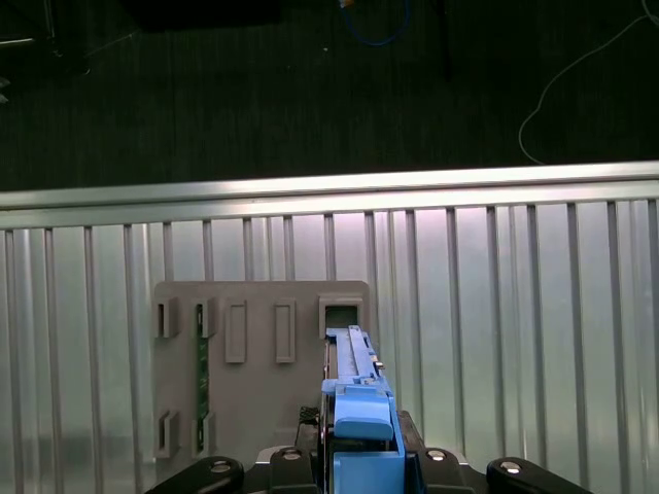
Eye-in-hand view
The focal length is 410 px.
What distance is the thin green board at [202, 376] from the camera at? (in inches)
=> 14.8
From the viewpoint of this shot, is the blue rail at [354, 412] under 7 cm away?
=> nope
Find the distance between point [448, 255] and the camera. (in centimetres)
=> 39.8
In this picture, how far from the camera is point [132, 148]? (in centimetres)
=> 120.4
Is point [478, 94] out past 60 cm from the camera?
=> yep
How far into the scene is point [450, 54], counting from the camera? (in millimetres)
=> 1212
